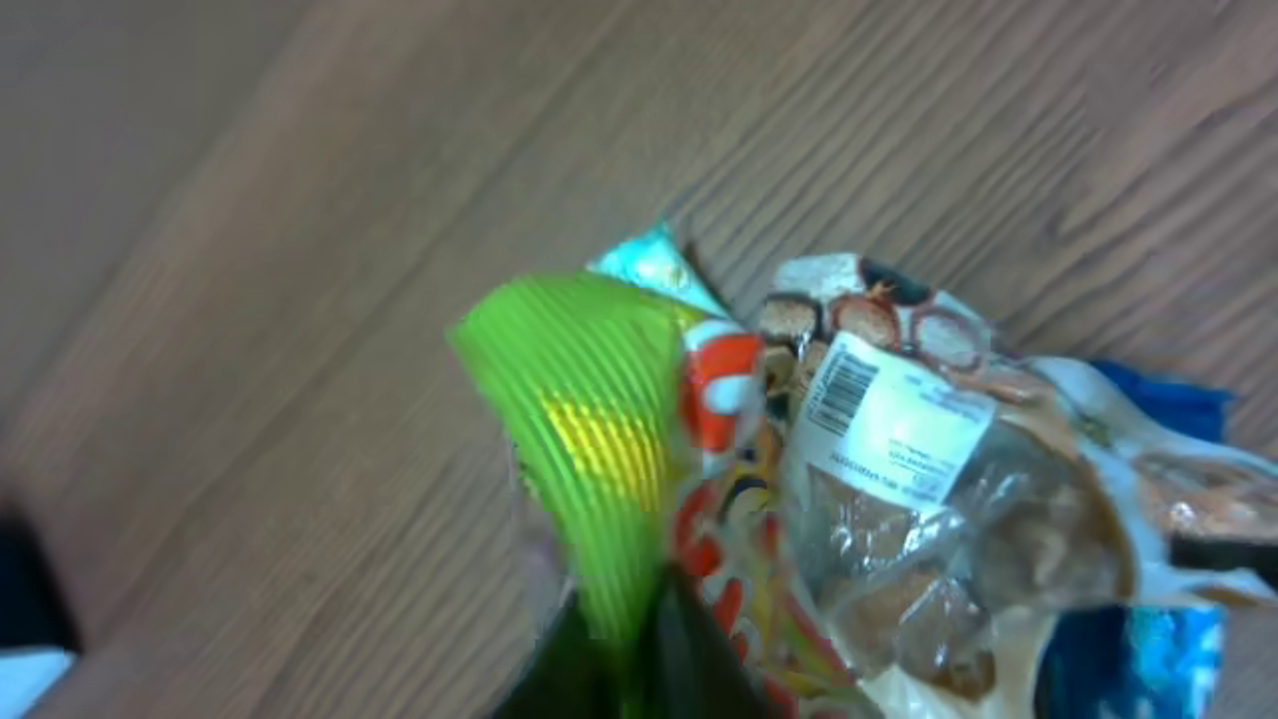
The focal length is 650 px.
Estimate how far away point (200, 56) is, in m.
0.39
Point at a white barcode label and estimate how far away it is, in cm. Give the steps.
Position in the image: (879, 410)
Endpoints: (858, 488), (919, 367)
Apparent size = sqrt((919 - 858)^2 + (488 - 367)^2) = 136 px
Physical size: about 3.8 cm
Depth = focal length * physical size / apparent size = 650 * 3.8 / 136 = 18.2 cm
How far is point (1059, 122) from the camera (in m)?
0.24
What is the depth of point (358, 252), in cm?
34.2
